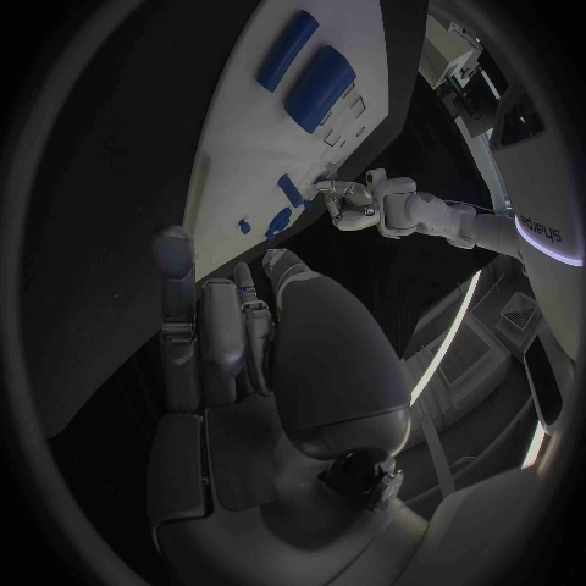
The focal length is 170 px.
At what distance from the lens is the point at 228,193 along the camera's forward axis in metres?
0.143

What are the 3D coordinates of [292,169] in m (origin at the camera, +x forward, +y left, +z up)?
(0.194, -0.005, 0.131)

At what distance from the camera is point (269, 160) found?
5.82 inches

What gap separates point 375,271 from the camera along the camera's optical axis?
32.75 inches

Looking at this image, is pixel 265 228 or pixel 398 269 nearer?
pixel 265 228

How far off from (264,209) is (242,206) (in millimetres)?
62

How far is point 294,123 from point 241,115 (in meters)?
0.072

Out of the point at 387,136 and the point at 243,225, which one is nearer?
the point at 243,225

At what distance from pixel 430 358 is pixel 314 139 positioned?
255.3cm

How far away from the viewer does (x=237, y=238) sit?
10.93 inches

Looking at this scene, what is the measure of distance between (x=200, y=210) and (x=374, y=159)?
77.2 centimetres

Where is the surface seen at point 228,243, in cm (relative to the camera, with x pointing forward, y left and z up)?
(26.4, 10.3, 6.7)

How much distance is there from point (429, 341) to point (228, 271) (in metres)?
2.709

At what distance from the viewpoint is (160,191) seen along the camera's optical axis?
0.099 metres

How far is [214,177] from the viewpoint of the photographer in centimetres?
11.2

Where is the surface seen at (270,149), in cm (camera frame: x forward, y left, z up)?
(15.2, 2.0, 12.5)

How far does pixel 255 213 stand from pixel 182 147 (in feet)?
0.462

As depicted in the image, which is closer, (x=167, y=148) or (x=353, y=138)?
(x=167, y=148)

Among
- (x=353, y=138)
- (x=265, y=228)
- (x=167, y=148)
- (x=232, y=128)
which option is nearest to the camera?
(x=167, y=148)

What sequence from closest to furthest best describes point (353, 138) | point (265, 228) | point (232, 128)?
point (232, 128), point (353, 138), point (265, 228)

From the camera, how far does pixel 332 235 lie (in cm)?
86.2

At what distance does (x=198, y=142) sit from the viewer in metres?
0.095

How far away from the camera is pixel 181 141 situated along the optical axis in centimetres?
8.2
